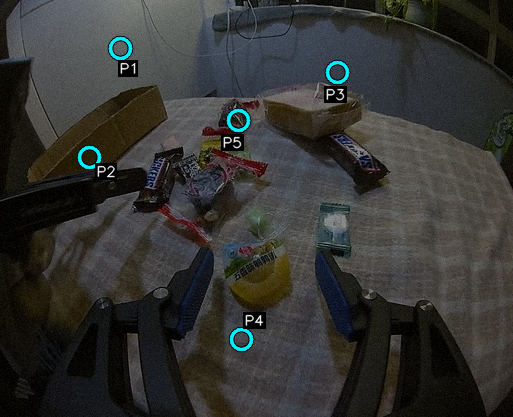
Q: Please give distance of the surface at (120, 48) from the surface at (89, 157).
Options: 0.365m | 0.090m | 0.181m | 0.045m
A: 0.365m
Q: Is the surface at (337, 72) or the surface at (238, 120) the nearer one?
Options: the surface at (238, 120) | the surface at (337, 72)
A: the surface at (238, 120)
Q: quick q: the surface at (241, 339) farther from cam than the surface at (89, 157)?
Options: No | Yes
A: No
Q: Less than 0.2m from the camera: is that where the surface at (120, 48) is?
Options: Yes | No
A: No
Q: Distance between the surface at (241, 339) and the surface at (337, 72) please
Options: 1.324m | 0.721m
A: 0.721m
